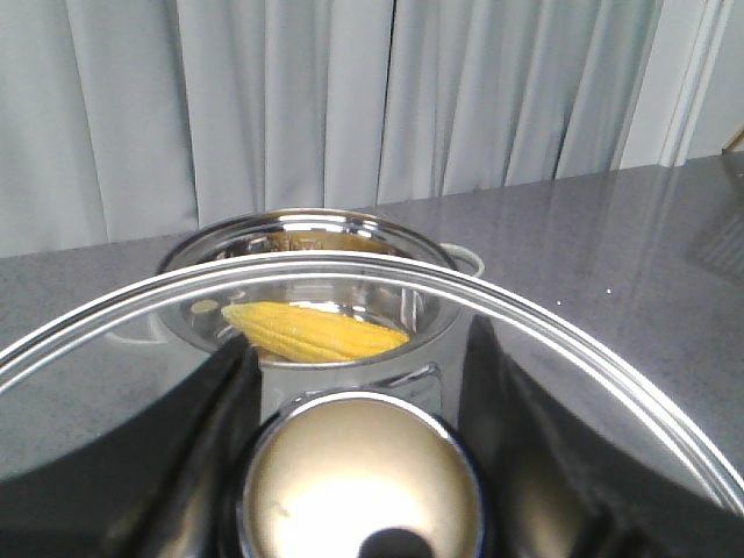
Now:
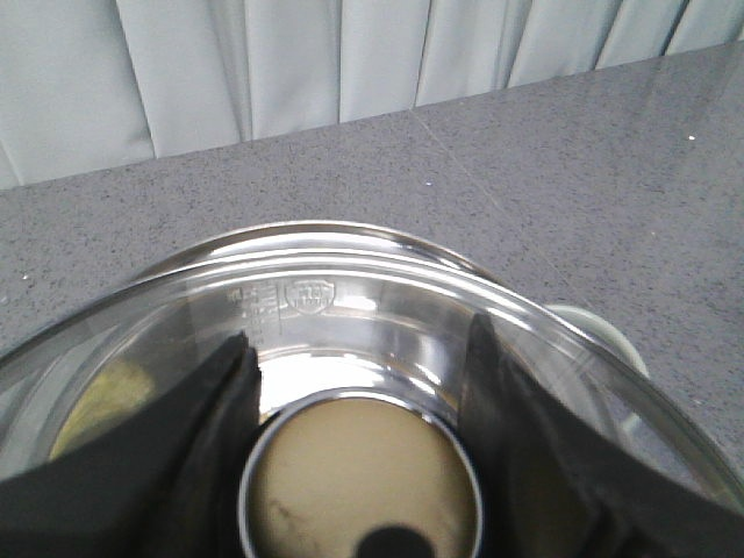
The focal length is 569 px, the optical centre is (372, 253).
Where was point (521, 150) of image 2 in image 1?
[449, 226]
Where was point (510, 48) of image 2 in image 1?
[440, 168]
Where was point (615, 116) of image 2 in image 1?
[515, 210]
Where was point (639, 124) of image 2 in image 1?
[532, 214]
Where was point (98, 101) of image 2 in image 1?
[169, 186]
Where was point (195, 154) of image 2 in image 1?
hidden
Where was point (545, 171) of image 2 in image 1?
[465, 237]
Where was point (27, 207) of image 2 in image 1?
[114, 252]
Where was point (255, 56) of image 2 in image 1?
[269, 163]
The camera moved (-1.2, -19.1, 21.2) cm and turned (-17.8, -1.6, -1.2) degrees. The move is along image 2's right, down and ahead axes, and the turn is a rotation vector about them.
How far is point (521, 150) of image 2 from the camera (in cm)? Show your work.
Match in image 1: (449, 226)
Lens distortion: small
Without the rotation = (449, 226) rotated by (17.8, 1.6, 1.2) degrees = (474, 42)
Parallax in y = 42 − 150 = -108 px
Pixels from centre = 42 − 253 = -211 px
Depth = (focal length × move down − pixels from centre × move ahead) ÷ parallax = (569 × (-19.1) − (-211) × 21.2) ÷ (-108) = (-10867.9 − (-4473.2)) ÷ (-108) = -6394.7 ÷ (-108) = 59.2 cm
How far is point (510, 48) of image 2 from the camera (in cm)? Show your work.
Match in image 1: (440, 168)
Lens distortion: small
Without the rotation = (440, 168) rotated by (17.8, 1.6, 1.2) degrees = (468, -27)
Parallax in y = -27 − 48 = -75 px
Pixels from centre = -27 − 253 = -280 px
Depth = (focal length × move down − pixels from centre × move ahead) ÷ parallax = (569 × (-19.1) − (-280) × 21.2) ÷ (-75) = (-10867.9 − (-5936)) ÷ (-75) = -4931.9 ÷ (-75) = 65.8 cm
